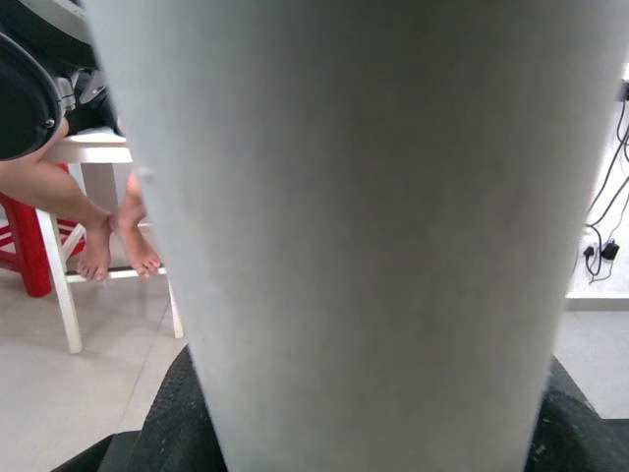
**Question:** The point at (397, 304) — depth? Measure in millimeters.
**Answer:** I'd estimate 51 millimeters.

**Question:** How far into the scene is the point at (489, 412), counting from the camera? Measure in millimeters.
**Answer:** 61 millimeters from the camera.

**Question:** Can you tell how far the point at (247, 312) is from the camera? Measure in millimeters.
**Answer:** Its depth is about 55 millimeters.

**Question:** How far into the scene is the point at (198, 435), counting from the camera? Measure in millimeters.
**Answer:** I'd estimate 62 millimeters.

